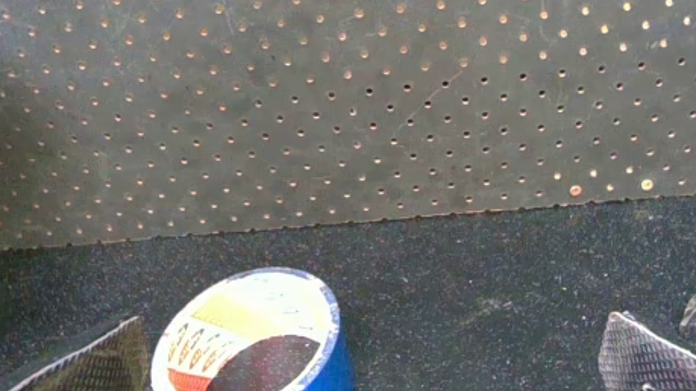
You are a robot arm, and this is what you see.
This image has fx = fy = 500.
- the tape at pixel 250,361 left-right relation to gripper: Left
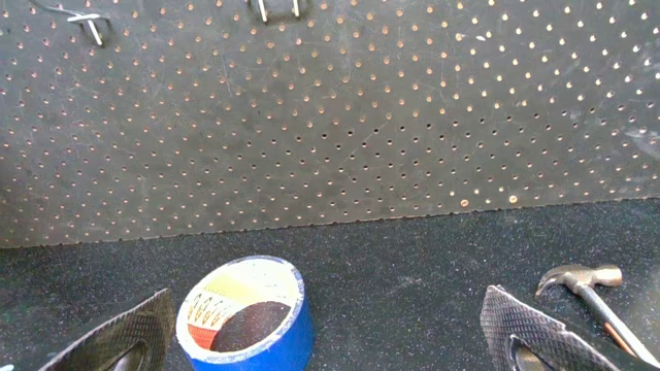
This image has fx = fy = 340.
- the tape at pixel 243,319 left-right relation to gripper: Left
